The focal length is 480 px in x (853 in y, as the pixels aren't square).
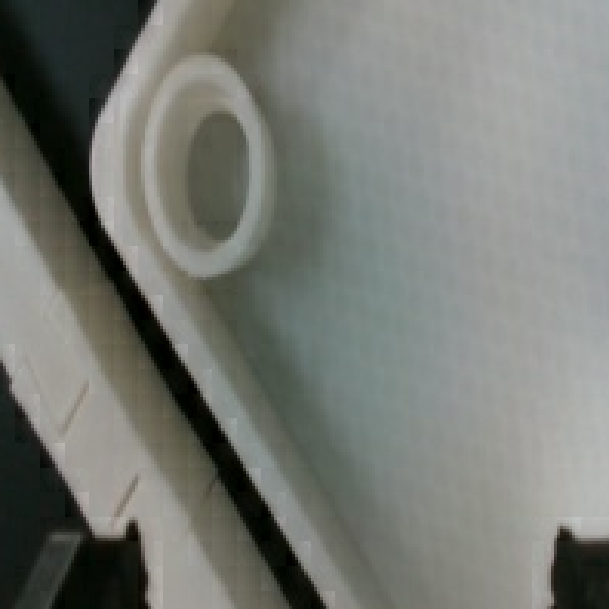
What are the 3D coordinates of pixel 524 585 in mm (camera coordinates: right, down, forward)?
(71, 51, 155)

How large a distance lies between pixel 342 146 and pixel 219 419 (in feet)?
0.20

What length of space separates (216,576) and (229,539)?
1.3 centimetres

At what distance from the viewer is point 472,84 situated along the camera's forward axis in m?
0.15

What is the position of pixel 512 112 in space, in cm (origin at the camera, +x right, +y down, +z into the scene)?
(6.4, -3.3, 15.0)

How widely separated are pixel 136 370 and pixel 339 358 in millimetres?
64

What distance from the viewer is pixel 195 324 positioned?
0.14 metres

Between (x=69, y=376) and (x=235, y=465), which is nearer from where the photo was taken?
(x=69, y=376)

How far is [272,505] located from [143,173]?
2.45 inches

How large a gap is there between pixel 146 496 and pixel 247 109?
0.219ft

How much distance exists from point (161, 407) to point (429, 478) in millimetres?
86

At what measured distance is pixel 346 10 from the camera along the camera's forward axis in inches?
6.01

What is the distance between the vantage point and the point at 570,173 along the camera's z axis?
0.488ft

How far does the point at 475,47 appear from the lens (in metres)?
0.15

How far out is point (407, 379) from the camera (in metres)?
0.16

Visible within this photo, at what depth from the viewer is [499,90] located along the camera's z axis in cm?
15.0

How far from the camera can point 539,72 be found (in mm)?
148

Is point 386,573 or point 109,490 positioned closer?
point 109,490

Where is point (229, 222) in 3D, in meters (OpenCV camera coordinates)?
(-0.024, -0.015, 0.158)

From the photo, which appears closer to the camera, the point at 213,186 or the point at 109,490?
the point at 109,490

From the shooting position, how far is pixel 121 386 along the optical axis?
142 millimetres
